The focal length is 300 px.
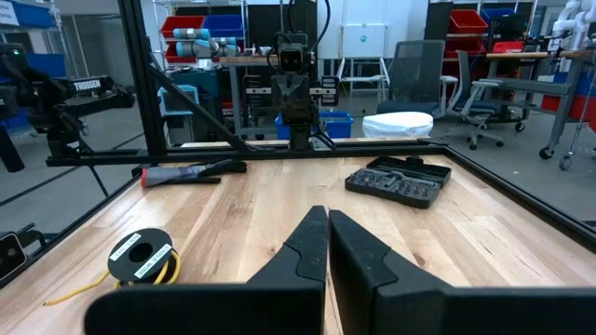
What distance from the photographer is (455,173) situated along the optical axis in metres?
0.641

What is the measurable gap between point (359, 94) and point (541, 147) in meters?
2.654

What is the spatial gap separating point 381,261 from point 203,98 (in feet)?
8.540

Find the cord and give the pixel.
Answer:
[142,257]

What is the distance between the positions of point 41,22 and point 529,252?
181.95 inches

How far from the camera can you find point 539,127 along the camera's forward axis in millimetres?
3975

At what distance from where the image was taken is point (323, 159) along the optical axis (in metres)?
0.747

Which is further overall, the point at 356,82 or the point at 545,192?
the point at 356,82

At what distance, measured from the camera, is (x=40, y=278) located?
0.363m

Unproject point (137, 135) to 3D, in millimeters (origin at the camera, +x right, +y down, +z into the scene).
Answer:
(-2161, -454, 3994)

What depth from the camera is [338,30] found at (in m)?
4.712

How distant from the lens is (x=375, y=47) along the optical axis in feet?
15.784

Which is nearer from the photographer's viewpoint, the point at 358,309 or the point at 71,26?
the point at 358,309

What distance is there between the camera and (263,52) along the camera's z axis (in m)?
2.557

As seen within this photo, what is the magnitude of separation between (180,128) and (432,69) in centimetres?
239.0

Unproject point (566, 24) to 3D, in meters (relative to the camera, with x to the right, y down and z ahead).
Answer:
(2.330, -1.265, 2.612)

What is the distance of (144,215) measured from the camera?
1.652ft
